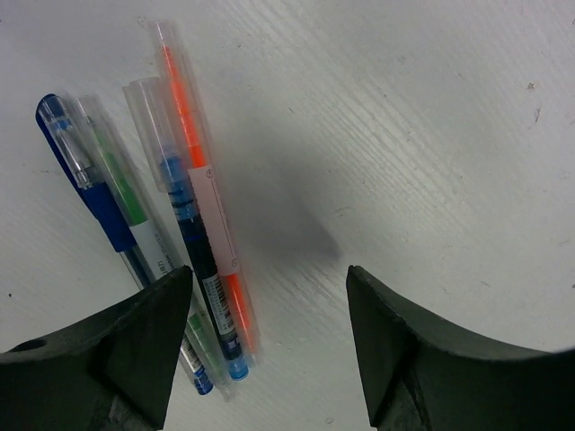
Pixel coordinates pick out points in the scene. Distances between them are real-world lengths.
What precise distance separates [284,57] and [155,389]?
0.405 ft

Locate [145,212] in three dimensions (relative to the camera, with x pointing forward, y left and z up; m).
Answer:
(0.148, 0.063, 0.003)

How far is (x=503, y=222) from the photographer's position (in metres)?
0.159

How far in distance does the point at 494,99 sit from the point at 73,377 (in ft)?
0.544

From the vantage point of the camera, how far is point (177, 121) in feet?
0.446

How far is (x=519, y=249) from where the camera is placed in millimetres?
164

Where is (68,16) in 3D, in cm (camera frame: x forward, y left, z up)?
(12.8, 8.3, 7.4)

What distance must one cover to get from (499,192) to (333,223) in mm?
75

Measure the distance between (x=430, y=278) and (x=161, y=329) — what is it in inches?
4.79

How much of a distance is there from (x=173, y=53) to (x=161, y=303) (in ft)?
0.303

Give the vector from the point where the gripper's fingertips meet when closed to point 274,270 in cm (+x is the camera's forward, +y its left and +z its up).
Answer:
(1.4, 0.0, 0.0)

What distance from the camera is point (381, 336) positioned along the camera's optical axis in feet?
0.329

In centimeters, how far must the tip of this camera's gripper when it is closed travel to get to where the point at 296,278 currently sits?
1.9

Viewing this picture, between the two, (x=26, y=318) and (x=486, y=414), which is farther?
(x=26, y=318)

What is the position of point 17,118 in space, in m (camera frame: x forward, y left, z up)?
(0.138, 0.110, 0.040)

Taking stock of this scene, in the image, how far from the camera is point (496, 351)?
0.064m

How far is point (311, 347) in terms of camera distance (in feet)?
0.576

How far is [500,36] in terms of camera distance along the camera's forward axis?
135mm

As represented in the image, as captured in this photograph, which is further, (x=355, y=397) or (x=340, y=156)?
(x=355, y=397)

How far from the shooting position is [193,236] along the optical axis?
0.147 meters

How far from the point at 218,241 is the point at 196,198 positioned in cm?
2.0

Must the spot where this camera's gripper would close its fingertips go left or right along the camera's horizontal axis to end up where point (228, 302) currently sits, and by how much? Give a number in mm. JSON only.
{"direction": "left", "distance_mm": 21}

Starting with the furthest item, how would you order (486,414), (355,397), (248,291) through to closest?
(355,397) > (248,291) > (486,414)

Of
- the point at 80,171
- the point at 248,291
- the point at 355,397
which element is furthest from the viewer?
the point at 355,397

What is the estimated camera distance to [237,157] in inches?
5.73

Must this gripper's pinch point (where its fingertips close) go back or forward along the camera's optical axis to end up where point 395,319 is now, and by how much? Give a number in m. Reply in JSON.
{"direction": "back", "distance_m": 0.058}

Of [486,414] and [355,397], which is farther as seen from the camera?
[355,397]
